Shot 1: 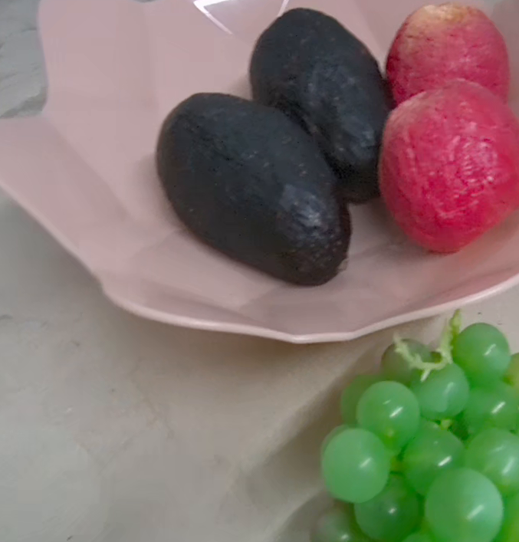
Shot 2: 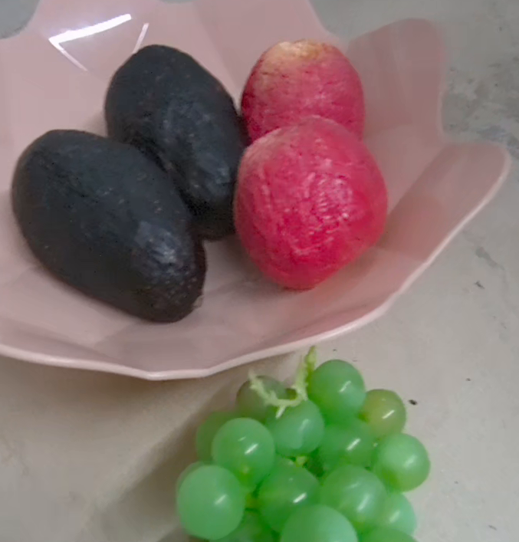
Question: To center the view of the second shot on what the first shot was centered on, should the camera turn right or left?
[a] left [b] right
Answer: [a]

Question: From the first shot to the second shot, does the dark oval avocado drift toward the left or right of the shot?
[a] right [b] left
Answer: [b]

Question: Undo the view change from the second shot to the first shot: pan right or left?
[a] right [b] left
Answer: [a]

